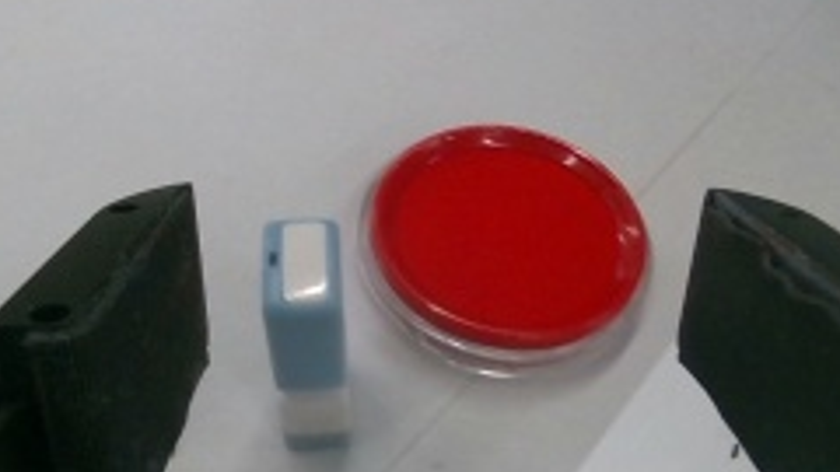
How wide is the small blue-and-white stamp where the fingers would close on it? Tell me briefly. About 1.5 centimetres across.
Depth to the small blue-and-white stamp, please. Tell me briefly. Estimated at 14.7 centimetres.
